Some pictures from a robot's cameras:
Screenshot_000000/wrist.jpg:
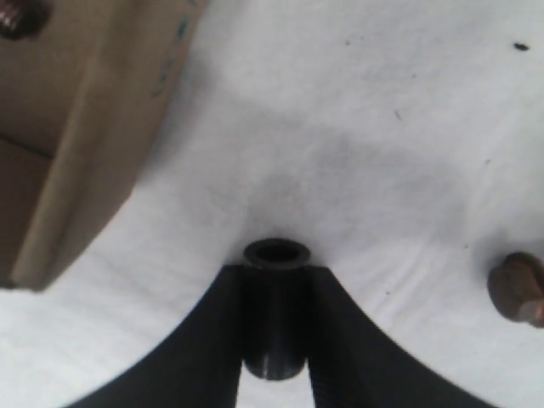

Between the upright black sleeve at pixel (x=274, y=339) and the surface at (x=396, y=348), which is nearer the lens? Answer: The surface at (x=396, y=348).
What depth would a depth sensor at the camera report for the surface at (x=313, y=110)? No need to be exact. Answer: 4 inches.
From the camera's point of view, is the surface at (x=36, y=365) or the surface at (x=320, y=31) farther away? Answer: The surface at (x=36, y=365).
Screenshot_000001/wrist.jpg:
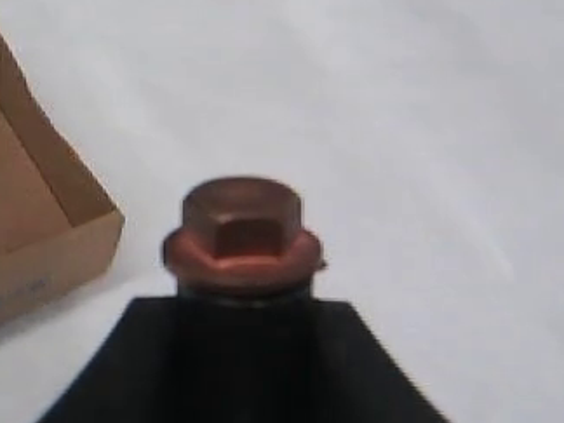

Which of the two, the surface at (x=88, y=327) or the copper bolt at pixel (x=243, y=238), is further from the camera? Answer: The surface at (x=88, y=327).
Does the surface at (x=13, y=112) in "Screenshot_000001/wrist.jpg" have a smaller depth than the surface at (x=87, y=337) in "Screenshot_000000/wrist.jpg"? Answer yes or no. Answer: No.
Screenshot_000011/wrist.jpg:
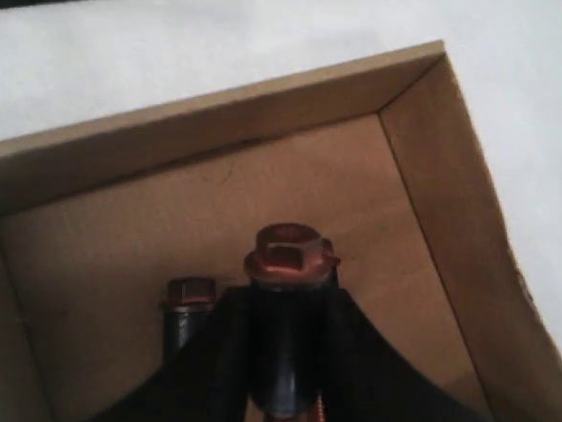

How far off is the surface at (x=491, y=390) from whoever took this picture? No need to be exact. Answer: 8 inches.
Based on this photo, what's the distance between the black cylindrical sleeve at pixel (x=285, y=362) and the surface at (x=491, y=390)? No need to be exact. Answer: 5 inches.
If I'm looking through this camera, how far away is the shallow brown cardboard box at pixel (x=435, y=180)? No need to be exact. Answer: 7 inches.
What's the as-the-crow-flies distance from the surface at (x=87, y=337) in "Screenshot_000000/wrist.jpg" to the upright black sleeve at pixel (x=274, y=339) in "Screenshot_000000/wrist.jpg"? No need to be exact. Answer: 2 inches.
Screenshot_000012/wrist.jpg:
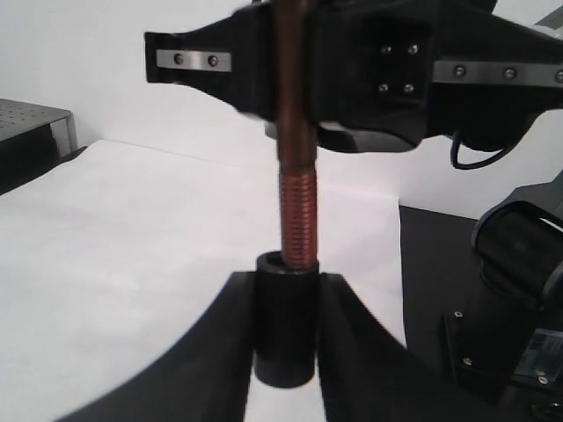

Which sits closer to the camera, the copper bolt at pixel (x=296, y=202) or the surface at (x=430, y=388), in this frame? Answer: The surface at (x=430, y=388).
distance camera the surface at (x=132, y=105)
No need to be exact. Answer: 29 inches.
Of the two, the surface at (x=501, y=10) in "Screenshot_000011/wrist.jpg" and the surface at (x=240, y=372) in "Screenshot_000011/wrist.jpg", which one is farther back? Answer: The surface at (x=501, y=10) in "Screenshot_000011/wrist.jpg".
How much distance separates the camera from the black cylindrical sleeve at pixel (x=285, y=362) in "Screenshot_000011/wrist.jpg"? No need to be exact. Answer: 4 inches.
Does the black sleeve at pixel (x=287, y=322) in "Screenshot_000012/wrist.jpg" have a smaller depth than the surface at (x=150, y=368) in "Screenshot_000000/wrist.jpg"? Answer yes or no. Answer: No.
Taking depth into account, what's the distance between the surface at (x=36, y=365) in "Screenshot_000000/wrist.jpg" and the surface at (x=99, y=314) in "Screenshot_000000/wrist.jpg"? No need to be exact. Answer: 1 inch.
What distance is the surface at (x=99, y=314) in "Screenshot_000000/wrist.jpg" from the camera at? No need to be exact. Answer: 5 inches.
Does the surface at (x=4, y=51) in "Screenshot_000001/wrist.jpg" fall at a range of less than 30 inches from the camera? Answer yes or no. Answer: Yes.
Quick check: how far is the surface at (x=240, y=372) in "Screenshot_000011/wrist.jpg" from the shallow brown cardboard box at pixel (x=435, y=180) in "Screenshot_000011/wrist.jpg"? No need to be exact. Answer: 5 inches.
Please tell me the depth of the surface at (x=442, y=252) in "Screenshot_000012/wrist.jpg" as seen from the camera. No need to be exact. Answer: 25 inches.
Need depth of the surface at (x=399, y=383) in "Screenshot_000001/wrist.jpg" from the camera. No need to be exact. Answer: 4 inches.
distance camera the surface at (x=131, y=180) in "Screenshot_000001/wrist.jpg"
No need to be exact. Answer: 19 inches.
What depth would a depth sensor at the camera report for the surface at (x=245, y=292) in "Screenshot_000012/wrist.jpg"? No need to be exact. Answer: 4 inches.
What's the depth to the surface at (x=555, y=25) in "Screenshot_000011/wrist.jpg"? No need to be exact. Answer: 10 inches.
